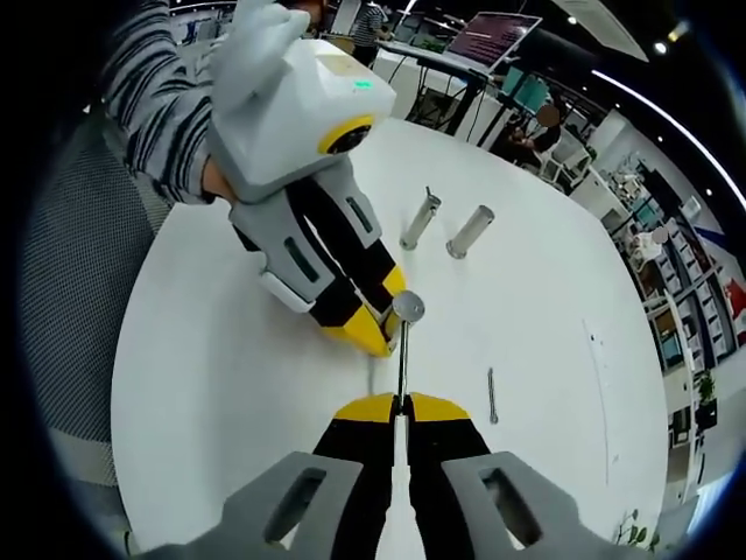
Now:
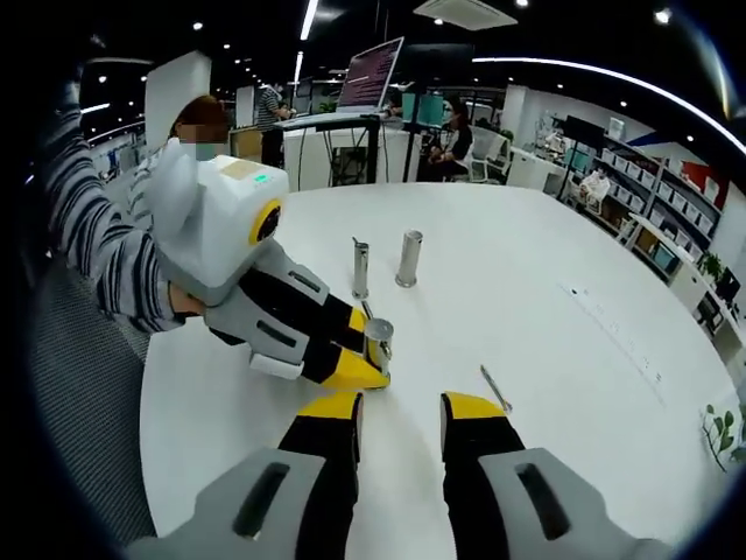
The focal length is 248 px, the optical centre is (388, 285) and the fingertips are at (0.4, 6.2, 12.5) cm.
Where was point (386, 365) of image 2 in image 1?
[397, 338]
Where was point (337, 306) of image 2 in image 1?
[381, 256]
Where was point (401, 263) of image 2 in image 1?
[460, 232]
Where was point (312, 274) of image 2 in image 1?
[371, 210]
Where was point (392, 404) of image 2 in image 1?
[381, 376]
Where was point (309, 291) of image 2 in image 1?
[359, 227]
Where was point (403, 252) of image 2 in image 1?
[468, 223]
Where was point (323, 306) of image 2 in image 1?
[366, 249]
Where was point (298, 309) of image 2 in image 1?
[339, 243]
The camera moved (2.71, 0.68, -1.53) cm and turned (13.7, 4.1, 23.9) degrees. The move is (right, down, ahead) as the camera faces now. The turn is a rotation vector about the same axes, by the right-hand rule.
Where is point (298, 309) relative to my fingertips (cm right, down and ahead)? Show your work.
Same point in image 1: (339, 243)
Lens distortion: too large to triangulate
Depth ≈ 16.8 cm
Right of the camera ≈ -6.4 cm
Down from the camera ≈ 1.7 cm
From the fingertips = (right, down, depth) - fingertips = (-6.4, 1.7, 16.8) - (0.4, 6.2, 12.5) = (-6.8, -4.5, 4.3) cm
Would closing now pinch that exact spot? no
